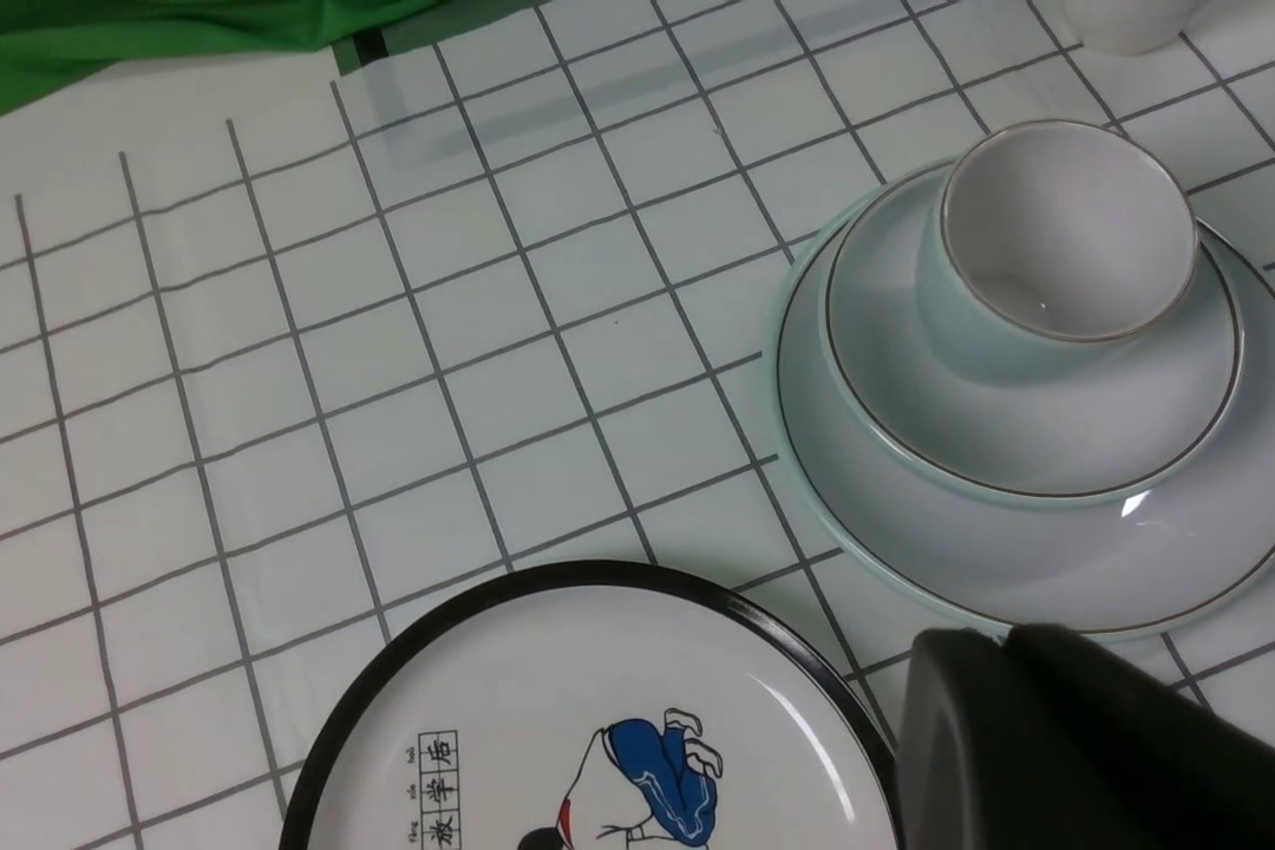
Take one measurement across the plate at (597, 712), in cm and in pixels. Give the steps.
True size ≈ 16.1 cm
Opposite edges: (337, 705), (858, 705)
Size in the image = 858 − 337 = 521 px
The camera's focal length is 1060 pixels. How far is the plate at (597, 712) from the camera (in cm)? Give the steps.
Distance = focal length × true size ÷ size in the image = 1060 × 16.1 ÷ 521 = 32.8 cm
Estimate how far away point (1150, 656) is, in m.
0.344
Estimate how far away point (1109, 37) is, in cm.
43.3
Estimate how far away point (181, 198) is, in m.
0.448
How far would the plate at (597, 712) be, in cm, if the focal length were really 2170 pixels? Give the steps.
Distance = focal length × true size ÷ size in the image = 2170 × 16.1 ÷ 521 = 67.1 cm
